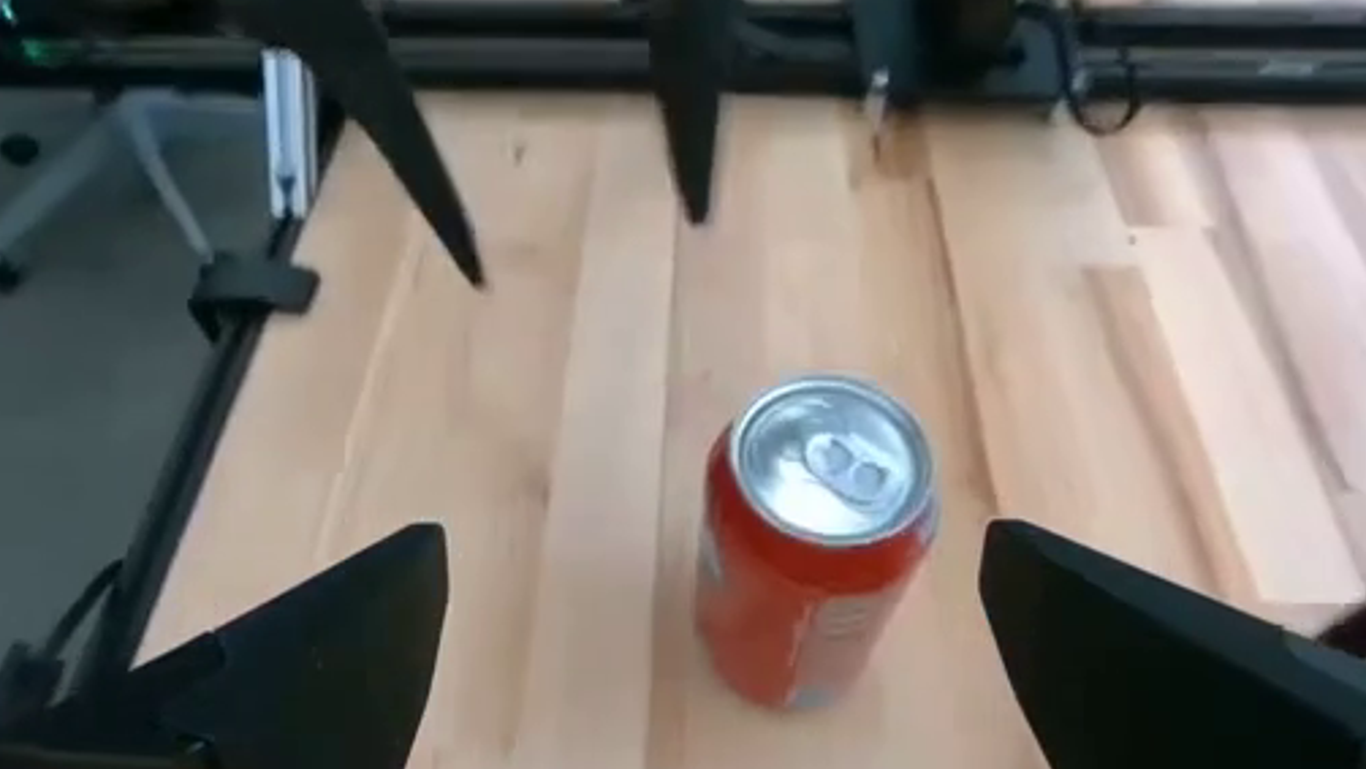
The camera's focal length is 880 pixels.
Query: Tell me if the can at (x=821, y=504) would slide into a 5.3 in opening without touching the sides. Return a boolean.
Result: true
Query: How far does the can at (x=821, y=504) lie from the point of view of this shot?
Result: 8.9 in
